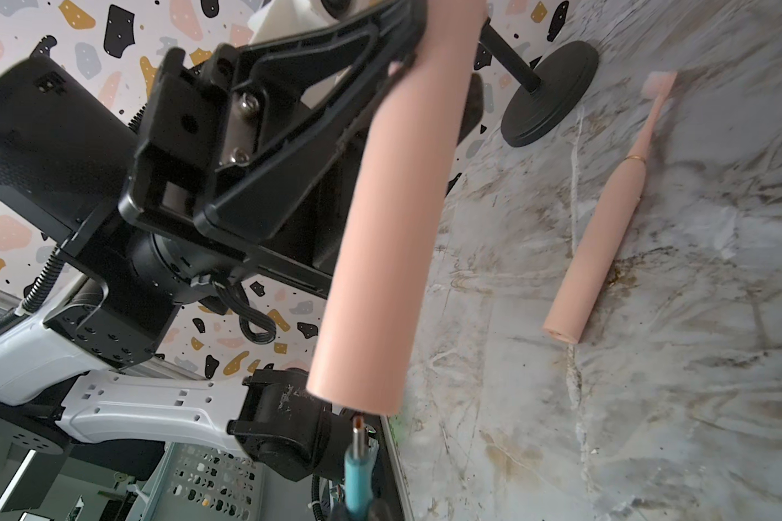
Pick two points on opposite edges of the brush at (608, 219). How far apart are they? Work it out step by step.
Actual span ≈ 20.8 cm
Edges: (558, 340), (671, 72)
Span in the image = √((671 - 558)² + (340 - 72)²) = 291 px
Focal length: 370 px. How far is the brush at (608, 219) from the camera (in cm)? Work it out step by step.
Distance = focal length × actual span / span in the image = 370 × 20.8 / 291 = 26.4 cm
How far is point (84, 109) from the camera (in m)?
0.171
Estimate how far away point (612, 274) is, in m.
0.263
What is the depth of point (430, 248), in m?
0.091
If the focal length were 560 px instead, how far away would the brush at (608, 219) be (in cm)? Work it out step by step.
Distance = focal length × actual span / span in the image = 560 × 20.8 / 291 = 40.0 cm
